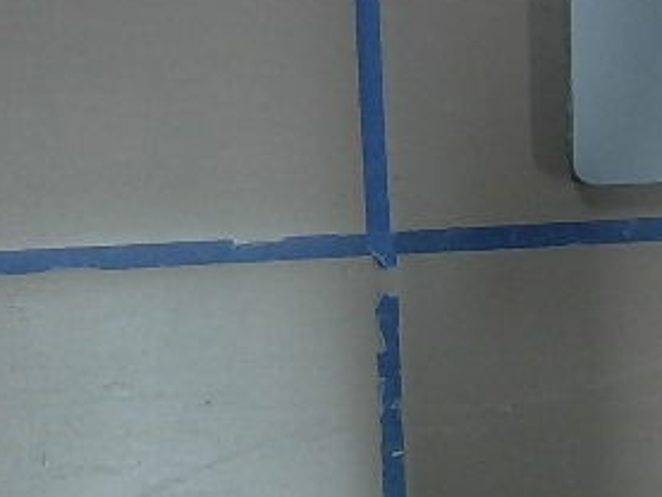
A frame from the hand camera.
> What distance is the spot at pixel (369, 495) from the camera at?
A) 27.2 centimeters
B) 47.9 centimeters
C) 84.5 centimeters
B
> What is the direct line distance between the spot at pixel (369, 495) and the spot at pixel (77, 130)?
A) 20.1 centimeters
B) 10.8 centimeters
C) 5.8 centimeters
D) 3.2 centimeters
A
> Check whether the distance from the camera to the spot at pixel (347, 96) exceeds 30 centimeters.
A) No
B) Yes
B
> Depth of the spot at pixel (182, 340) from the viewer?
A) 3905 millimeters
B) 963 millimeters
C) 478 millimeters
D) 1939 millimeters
C
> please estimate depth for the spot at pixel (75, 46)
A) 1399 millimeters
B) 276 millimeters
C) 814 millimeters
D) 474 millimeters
D
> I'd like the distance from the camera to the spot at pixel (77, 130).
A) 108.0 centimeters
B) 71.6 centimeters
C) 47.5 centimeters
C
